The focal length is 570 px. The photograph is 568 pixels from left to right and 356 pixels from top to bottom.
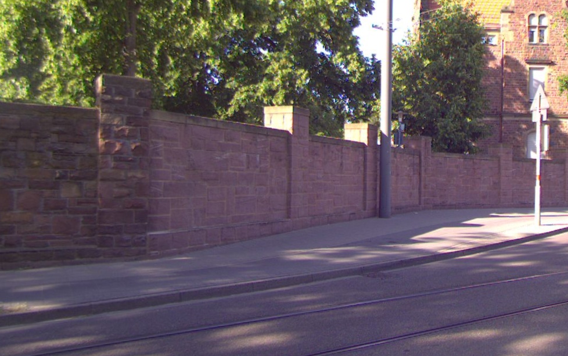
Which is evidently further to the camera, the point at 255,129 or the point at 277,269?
the point at 255,129

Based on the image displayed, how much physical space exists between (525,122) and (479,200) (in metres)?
21.5

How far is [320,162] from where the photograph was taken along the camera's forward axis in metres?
14.5

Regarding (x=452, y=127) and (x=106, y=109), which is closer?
(x=106, y=109)

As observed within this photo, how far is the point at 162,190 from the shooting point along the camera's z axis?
10.00 metres

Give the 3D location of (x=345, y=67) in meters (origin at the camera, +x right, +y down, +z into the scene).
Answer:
(4.02, -6.88, 36.92)

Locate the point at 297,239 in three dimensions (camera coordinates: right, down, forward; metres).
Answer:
(0.27, 1.14, 11.25)

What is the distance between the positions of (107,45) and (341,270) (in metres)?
15.1

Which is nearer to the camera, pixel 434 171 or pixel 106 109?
pixel 106 109

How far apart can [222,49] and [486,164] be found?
72.6ft

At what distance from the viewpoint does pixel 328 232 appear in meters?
12.4

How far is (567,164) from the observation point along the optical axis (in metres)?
25.6

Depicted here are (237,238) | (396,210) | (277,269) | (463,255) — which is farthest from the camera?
(396,210)

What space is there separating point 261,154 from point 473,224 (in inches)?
237

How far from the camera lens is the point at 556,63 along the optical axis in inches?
1591

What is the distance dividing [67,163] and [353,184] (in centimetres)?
851

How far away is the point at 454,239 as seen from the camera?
38.2 ft

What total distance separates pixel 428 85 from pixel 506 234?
1638 cm

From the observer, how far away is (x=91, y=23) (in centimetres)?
1849

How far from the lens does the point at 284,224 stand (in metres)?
12.9

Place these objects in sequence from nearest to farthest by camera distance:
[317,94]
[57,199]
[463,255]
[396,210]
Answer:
[57,199], [463,255], [396,210], [317,94]

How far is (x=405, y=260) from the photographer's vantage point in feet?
32.2

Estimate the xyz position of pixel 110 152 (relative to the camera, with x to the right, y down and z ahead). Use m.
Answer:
(-2.61, -0.38, 9.42)
